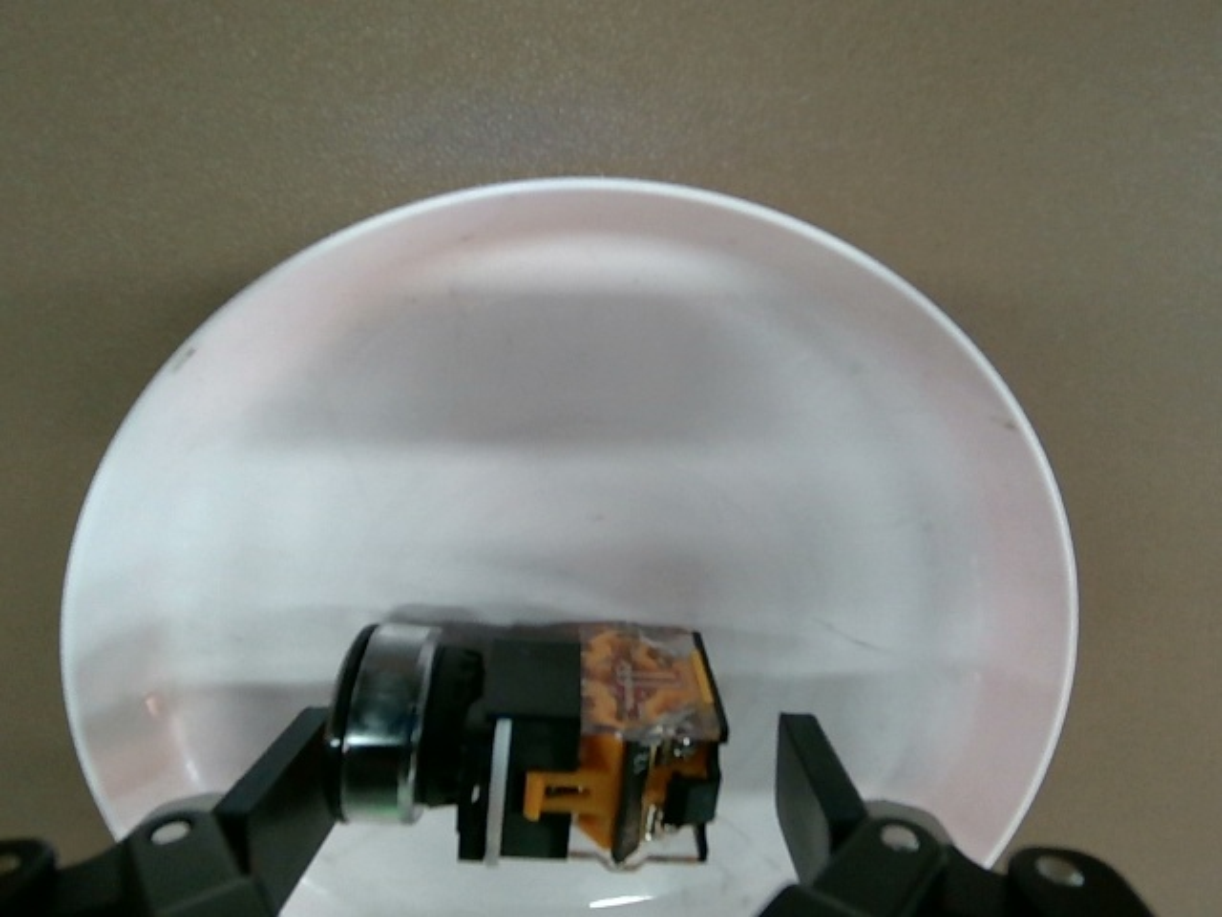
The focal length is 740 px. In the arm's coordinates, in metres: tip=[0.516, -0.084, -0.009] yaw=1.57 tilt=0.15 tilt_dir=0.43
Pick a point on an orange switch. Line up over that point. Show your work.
Orange switch: pixel (556, 736)
Going straight down, the gripper lands at: (567, 730)
Offset right in the picture ≈ -0.001 m
Offset up in the picture ≈ 0.025 m
Picture right, in the arm's axes = (cos(yaw), sin(yaw)) = (cos(1.57), sin(1.57)) = (0.001, 1.000)
Picture up, in the arm's axes = (-sin(yaw), cos(yaw)) = (-1.000, 0.001)
Move = offset right × picture right + offset up × picture up = -0.001 × (0.001, 1.000) + 0.025 × (-1.000, 0.001) = (-0.025, -0.001) m
New position = tip + move = (0.516, -0.084) + (-0.025, -0.001) = (0.491, -0.085) m
Length of the move = √((-0.025)² + (-0.001)²) = 0.025 m
Lined up before the move (within 0.02 m)? 0.025 ≥ 0.02, so no
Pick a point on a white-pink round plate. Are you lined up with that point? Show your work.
White-pink round plate: pixel (571, 384)
Going straight down, the gripper lands at: (567, 730)
Offset right in the picture ≈ 0.004 m
Offset up in the picture ≈ 0.078 m
Picture right, in the arm's axes = (cos(yaw), sin(yaw)) = (cos(1.57), sin(1.57)) = (0.001, 1.000)
Picture up, in the arm's axes = (-sin(yaw), cos(yaw)) = (-1.000, 0.001)
Move = offset right × picture right + offset up × picture up = 0.004 × (0.001, 1.000) + 0.078 × (-1.000, 0.001) = (-0.078, 0.004) m
New position = tip + move = (0.516, -0.084) + (-0.078, 0.004) = (0.438, -0.080) m
Length of the move = √((-0.078)² + 0.004²) = 0.078 m
Lined up (within 0.02 m)? 0.078 ≥ 0.02, so no
